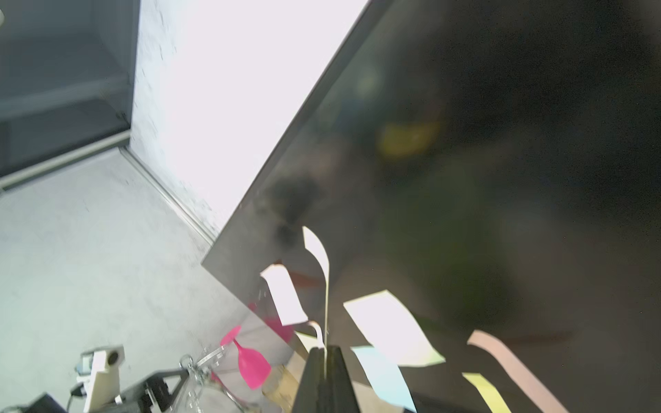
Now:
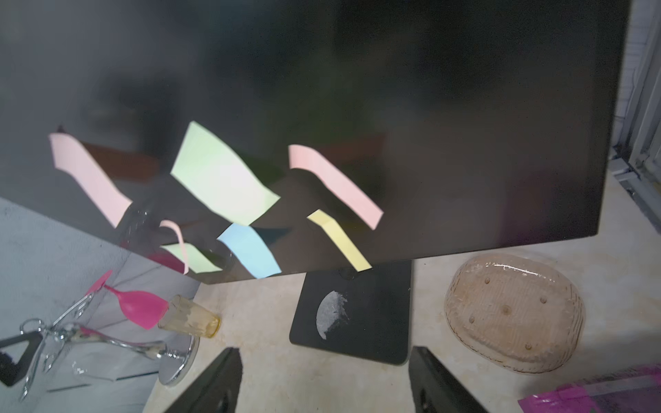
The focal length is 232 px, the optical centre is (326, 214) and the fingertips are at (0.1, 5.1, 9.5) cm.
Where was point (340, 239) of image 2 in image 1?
[495, 405]
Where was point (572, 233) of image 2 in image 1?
out of view
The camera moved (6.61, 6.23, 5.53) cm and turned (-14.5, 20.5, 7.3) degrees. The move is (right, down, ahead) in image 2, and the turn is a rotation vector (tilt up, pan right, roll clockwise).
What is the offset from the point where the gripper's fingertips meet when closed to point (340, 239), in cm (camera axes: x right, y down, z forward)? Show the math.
Match in image 1: (495, 405)
Lens distortion: small, but non-square pixels can throw off triangulation
Estimated depth ≈ 23.4 cm
Right of the camera = (x - centre x) * depth / focal length = (340 - 326) * 23.4 / 232 = 1.4 cm
Down from the camera = (y - centre y) * depth / focal length = (239 - 214) * 23.4 / 232 = 2.5 cm
From the fingertips = (right, down, depth) - fingertips = (1.4, 2.5, 23.4) - (0.1, 5.1, 9.5) = (1.3, -2.6, 13.9) cm
Between the fingers? no
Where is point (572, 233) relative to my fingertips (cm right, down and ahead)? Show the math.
Match in image 1: out of view, so can't triangulate
Estimated depth ≈ 16.8 cm
Right of the camera = (x - centre x) * depth / focal length = (572 - 326) * 16.8 / 232 = 17.8 cm
Down from the camera = (y - centre y) * depth / focal length = (233 - 214) * 16.8 / 232 = 1.4 cm
From the fingertips = (right, down, depth) - fingertips = (17.8, 1.4, 16.8) - (0.1, 5.1, 9.5) = (17.7, -3.7, 7.3) cm
Between the fingers? no
